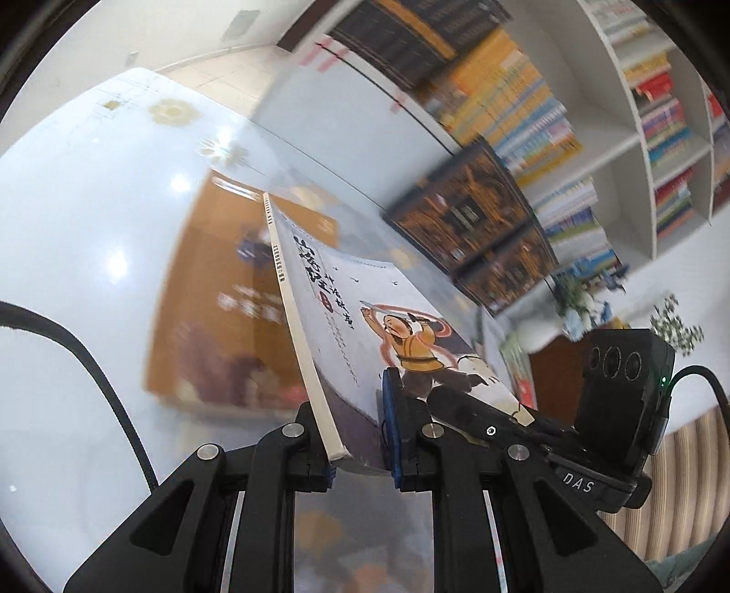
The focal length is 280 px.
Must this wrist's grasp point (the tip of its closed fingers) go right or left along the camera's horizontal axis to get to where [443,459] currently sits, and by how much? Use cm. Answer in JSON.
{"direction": "right", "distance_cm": 2.3}

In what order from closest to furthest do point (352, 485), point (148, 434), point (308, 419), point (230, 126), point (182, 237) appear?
point (308, 419) < point (148, 434) < point (182, 237) < point (352, 485) < point (230, 126)

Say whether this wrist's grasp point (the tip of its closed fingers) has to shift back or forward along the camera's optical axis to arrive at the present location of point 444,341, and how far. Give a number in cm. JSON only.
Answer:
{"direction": "forward", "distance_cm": 8.0}

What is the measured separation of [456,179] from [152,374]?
474 mm

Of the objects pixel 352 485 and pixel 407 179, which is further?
pixel 407 179

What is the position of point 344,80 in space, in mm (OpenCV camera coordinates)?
(-24, -324, 311)

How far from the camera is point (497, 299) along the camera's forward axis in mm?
624

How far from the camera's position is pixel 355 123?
1.223 feet

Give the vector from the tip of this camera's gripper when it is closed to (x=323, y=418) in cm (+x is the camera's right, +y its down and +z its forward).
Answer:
(-1.1, 0.0, -5.1)

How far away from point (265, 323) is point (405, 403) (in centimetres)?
14.1

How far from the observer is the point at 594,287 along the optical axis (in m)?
0.66

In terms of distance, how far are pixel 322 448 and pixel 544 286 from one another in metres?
0.80

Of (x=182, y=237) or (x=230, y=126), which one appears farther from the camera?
(x=230, y=126)

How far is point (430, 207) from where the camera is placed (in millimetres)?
461

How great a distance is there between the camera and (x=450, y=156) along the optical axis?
41.1 centimetres

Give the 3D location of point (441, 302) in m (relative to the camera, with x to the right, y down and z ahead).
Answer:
(0.146, -0.004, 0.500)

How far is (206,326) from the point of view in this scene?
170mm

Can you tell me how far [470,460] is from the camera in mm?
66

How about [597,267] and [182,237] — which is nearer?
[182,237]

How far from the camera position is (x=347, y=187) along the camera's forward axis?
1.500 ft

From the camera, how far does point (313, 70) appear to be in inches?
11.66

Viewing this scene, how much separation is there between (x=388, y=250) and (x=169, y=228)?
1.086 feet

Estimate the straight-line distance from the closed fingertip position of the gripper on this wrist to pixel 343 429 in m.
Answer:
0.05

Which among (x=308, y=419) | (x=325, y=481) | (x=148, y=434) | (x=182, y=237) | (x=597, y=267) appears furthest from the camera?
(x=597, y=267)

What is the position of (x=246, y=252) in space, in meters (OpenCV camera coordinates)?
(-0.096, -0.043, 0.219)

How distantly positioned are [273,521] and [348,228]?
389 mm

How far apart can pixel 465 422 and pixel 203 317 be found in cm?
17.5
